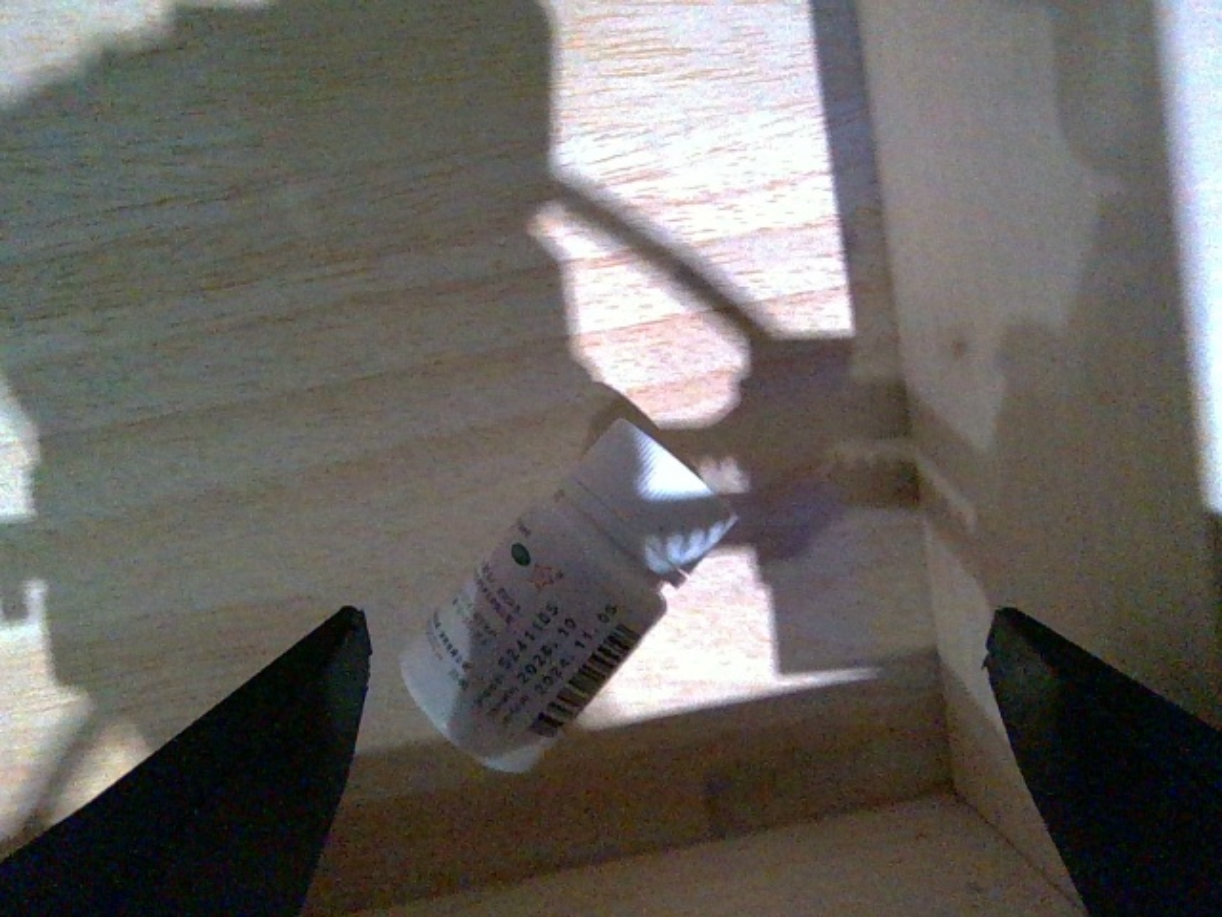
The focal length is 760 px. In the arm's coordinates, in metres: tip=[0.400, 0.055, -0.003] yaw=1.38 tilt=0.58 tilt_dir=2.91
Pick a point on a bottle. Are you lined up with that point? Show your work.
Bottle: pixel (510, 660)
Going straight down, the gripper lands at: (664, 628)
Gap right in the image ≈ -0.022 m
Gap up in the image ≈ -0.004 m
Image right, in the arm's axes = (cos(yaw), sin(yaw)) = (cos(1.38), sin(1.38)) = (0.190, 0.982)
Image up, in the arm's axes = (-sin(yaw), cos(yaw)) = (-0.982, 0.190)
Move = gap right × image right + gap up × image up = -0.022 × (0.190, 0.982) + (-0.004) × (-0.982, 0.190) = (0.000, -0.022) m
Goal = tip + move = (0.400, 0.055) + (0.000, -0.022) = (0.400, 0.033) m
Length of the move = √(0.000² + (-0.022)²) = 0.022 m
Lined up (within 0.02 m)? 0.022 ≥ 0.02, so no
